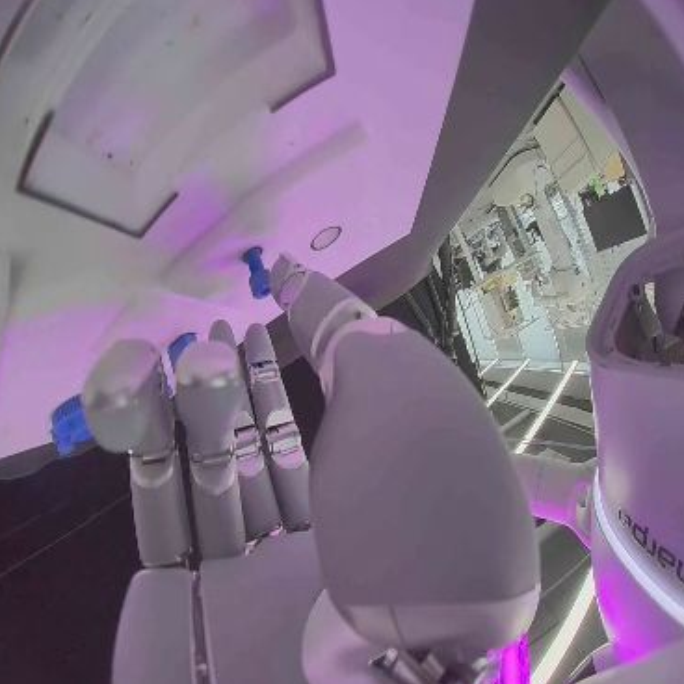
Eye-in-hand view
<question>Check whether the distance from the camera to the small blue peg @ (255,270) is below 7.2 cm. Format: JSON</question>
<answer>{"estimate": false}</answer>
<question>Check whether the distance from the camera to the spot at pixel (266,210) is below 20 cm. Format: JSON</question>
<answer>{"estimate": true}</answer>
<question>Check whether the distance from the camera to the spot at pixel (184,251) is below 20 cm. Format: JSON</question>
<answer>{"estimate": true}</answer>
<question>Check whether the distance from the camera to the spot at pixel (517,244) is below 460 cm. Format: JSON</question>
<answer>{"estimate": true}</answer>
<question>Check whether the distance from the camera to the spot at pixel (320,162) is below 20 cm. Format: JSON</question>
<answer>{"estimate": true}</answer>
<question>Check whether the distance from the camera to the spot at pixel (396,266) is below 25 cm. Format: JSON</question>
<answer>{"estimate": false}</answer>
